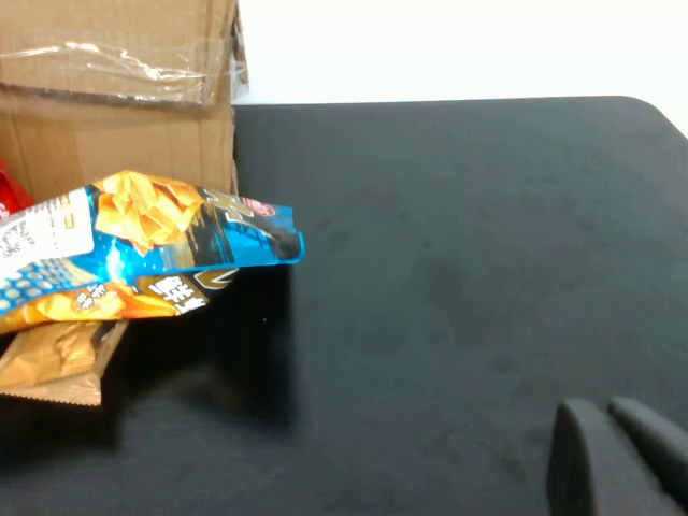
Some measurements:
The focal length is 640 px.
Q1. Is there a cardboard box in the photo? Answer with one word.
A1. Yes

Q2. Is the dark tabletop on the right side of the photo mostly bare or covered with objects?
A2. Mostly bare

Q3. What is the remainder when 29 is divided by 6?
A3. The remainder is 5.

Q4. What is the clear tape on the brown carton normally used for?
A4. It is normally used to seal boxes shut.

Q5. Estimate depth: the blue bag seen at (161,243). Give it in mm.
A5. That's 341 mm.

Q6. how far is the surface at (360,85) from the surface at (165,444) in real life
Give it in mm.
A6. It comes to 415 mm.

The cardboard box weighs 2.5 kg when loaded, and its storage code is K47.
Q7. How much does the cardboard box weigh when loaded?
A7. The cardboard box weighs 2.5 kg when loaded.

